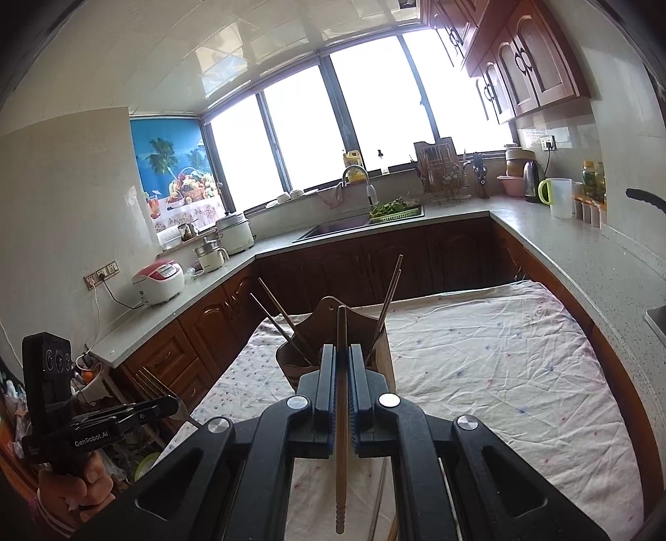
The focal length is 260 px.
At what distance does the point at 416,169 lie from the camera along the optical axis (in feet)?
4.94

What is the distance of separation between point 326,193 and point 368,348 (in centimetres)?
171.9

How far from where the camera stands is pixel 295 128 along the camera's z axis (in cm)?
192.4

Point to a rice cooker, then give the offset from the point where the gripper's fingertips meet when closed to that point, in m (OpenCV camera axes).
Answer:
[160,281], offset (-0.957, -0.060, 1.008)

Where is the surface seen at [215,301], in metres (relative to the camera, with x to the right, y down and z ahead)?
(-0.680, 0.091, 1.301)

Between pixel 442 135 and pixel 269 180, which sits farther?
pixel 269 180

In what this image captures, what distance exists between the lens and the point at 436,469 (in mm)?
49

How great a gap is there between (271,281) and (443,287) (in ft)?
3.61

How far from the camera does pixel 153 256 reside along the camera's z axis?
1447mm

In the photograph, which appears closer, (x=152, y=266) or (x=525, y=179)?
(x=525, y=179)

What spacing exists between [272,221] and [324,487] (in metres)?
2.15

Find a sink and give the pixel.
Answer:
[333, 227]

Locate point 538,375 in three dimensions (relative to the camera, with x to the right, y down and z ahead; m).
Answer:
(0.325, 0.147, 0.302)

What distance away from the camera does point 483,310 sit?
0.51 metres

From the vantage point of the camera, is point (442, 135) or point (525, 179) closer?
point (525, 179)

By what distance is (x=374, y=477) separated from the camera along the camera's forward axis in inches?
10.39

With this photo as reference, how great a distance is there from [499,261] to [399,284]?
58.8 centimetres

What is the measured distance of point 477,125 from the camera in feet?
4.81

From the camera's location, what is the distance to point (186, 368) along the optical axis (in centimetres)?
105.5

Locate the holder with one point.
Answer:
(384, 354)

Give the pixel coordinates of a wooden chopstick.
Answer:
(341, 436)
